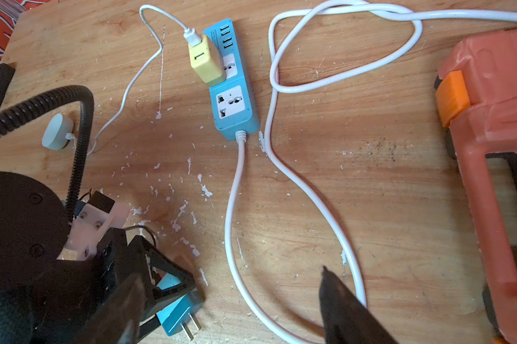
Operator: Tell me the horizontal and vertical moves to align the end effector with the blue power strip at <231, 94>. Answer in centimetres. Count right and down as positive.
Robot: (-0.4, -0.1)
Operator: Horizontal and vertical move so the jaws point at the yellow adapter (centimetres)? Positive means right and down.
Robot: (-3.5, -4.6)
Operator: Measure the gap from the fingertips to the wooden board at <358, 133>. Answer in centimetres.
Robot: 22.7
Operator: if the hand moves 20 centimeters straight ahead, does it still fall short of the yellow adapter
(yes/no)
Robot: yes
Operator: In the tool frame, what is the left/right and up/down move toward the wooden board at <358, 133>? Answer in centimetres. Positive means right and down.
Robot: (13.2, 2.2)
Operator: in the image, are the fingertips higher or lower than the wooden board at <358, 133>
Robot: lower
